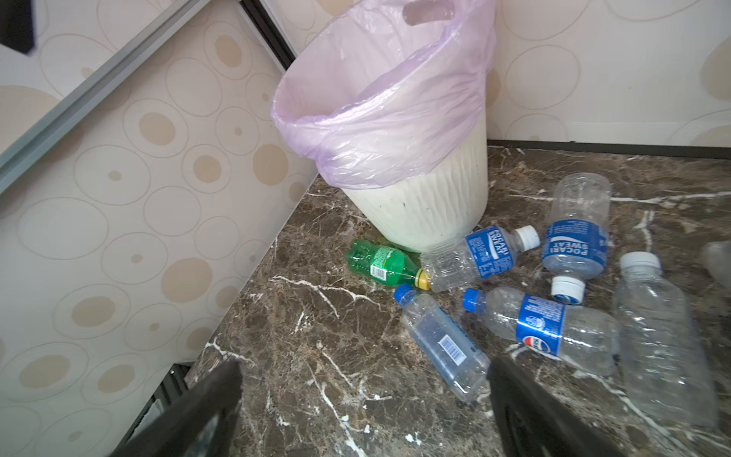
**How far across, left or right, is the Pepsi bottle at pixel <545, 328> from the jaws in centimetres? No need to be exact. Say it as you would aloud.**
right: twenty centimetres

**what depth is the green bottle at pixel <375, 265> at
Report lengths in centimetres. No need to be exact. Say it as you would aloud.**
forty-three centimetres

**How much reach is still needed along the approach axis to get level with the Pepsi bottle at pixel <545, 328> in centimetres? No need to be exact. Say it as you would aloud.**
fourteen centimetres

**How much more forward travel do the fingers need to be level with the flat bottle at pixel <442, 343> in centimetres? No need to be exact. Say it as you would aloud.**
sixteen centimetres

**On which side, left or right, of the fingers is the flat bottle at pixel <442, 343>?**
right

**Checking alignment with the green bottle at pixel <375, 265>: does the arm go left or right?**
right

